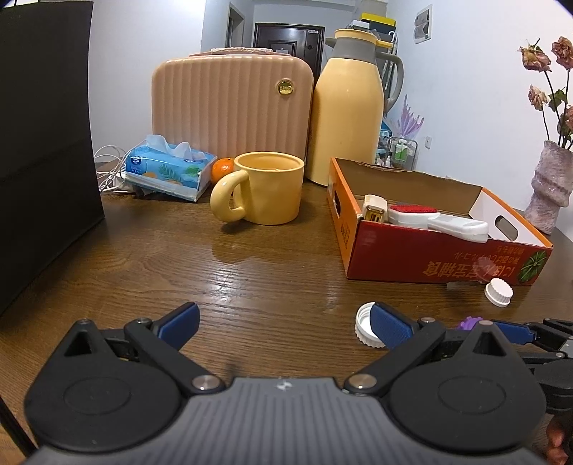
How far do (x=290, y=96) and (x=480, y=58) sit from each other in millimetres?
1381

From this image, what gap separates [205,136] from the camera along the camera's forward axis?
0.456m

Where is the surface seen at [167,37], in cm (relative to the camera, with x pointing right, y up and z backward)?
(-119.4, 204.6, -193.6)

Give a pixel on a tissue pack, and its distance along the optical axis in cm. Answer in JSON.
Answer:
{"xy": [171, 171], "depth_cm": 37.0}

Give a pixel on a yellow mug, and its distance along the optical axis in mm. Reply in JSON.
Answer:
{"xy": [266, 187], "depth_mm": 328}

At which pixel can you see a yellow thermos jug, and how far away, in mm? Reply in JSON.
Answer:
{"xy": [347, 111], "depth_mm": 427}

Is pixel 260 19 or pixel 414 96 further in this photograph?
pixel 260 19

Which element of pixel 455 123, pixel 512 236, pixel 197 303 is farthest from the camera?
pixel 455 123

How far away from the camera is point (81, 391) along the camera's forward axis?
0.142 ft

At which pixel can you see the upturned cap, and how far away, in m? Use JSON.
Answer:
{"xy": [363, 330], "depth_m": 0.199}

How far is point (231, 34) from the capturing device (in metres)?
3.055

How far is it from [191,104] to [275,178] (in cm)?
25.5

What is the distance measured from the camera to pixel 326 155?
474 mm

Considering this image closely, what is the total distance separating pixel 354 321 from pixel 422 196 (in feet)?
1.098

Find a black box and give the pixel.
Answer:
[43, 142]

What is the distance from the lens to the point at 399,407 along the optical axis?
0.048 meters

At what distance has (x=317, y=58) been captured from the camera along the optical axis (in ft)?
12.357

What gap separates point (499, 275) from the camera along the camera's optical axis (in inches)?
10.47

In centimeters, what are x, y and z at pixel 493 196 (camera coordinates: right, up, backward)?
(40.0, 8.1, -39.5)

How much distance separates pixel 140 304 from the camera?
0.217m

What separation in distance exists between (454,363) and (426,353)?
0.55 inches

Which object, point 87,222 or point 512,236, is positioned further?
point 512,236

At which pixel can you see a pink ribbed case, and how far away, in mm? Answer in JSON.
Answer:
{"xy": [229, 107], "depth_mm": 428}
